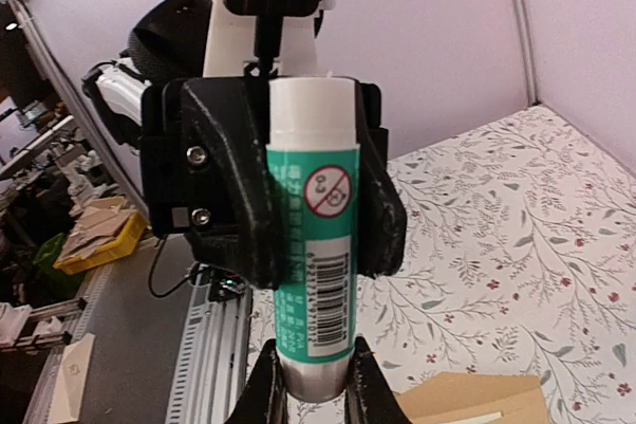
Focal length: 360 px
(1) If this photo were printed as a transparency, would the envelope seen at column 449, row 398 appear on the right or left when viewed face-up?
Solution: Right
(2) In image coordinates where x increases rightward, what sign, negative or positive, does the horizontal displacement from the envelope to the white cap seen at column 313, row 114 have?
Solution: Negative
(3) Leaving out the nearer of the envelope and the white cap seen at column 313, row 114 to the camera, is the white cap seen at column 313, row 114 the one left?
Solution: No
